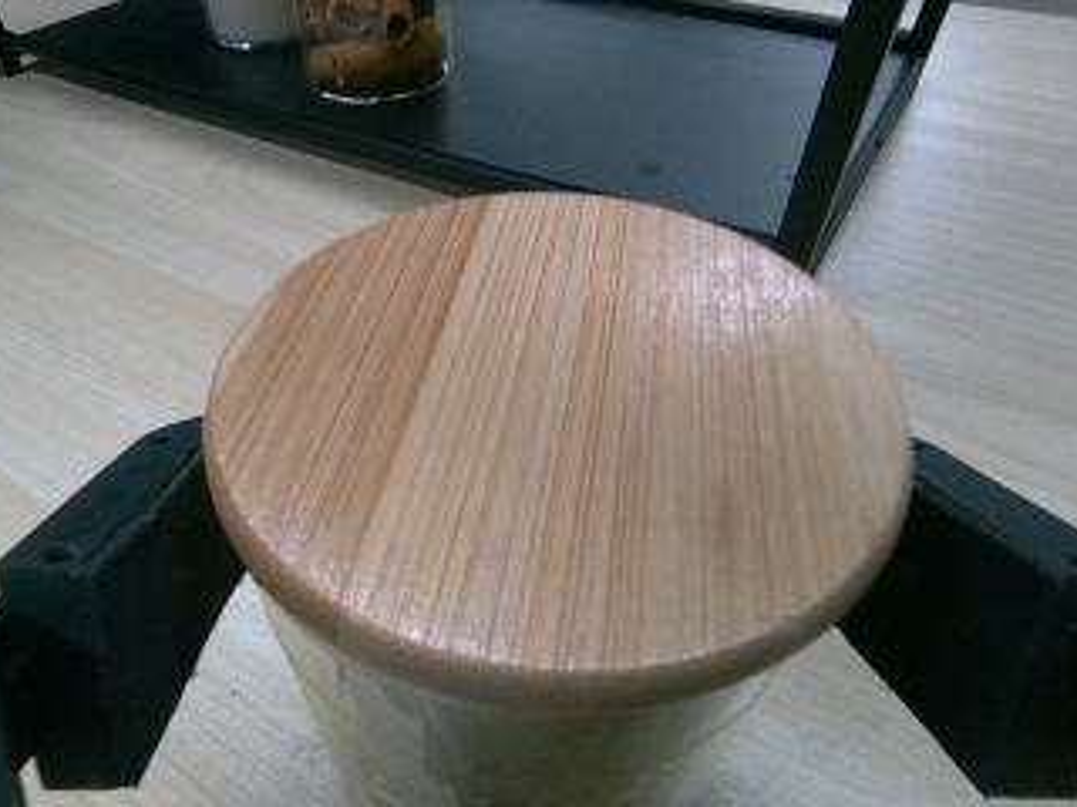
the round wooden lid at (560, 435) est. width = 7 centimeters.
